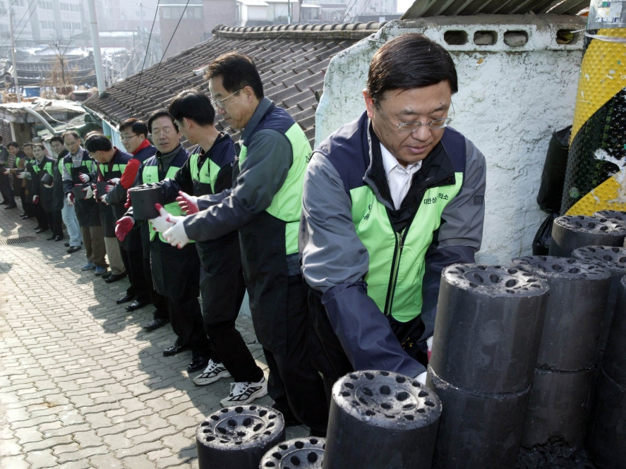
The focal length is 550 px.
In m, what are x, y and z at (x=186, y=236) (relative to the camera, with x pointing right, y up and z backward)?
(-0.80, -0.01, -3.50)

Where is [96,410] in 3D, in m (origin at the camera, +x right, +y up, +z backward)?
(-1.74, -1.41, -4.44)

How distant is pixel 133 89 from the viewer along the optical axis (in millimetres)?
11701

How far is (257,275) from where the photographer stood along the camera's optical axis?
334cm

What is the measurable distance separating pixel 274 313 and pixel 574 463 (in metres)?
2.01

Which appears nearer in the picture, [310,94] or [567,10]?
[567,10]

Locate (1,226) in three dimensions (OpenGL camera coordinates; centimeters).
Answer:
(-797, 20, -1415)

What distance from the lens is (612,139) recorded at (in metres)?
2.80

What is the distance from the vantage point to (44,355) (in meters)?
5.66

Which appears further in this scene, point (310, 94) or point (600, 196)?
point (310, 94)

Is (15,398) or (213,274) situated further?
(15,398)

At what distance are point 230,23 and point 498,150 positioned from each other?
47.3 m

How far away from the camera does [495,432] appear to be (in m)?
1.36

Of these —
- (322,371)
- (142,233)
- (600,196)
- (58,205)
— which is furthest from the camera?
(58,205)

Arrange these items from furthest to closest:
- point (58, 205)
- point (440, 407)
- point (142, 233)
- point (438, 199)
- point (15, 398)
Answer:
point (58, 205)
point (142, 233)
point (15, 398)
point (438, 199)
point (440, 407)

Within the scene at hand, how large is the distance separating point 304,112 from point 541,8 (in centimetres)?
257

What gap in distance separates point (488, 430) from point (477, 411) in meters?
0.06

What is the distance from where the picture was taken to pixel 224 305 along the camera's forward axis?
3.98 meters

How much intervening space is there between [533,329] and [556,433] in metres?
0.46

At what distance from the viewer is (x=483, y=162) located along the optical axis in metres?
2.10

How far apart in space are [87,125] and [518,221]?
12385mm

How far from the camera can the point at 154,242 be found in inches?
190

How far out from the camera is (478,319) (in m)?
1.30
